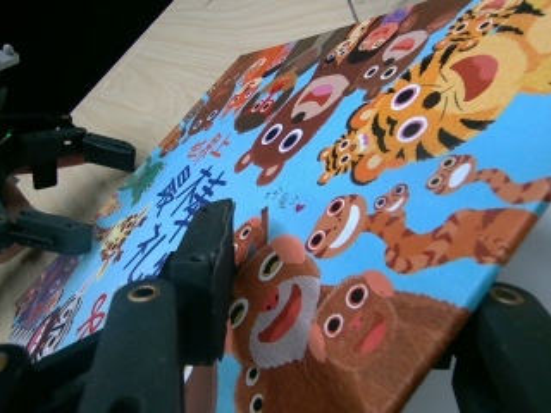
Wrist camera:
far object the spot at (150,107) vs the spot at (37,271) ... The spot at (150,107).
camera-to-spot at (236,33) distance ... 0.330 metres.
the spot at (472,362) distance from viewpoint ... 0.067 metres.
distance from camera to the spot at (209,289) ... 0.074 metres.
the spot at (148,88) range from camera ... 0.370 metres.
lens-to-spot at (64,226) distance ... 0.213 metres.
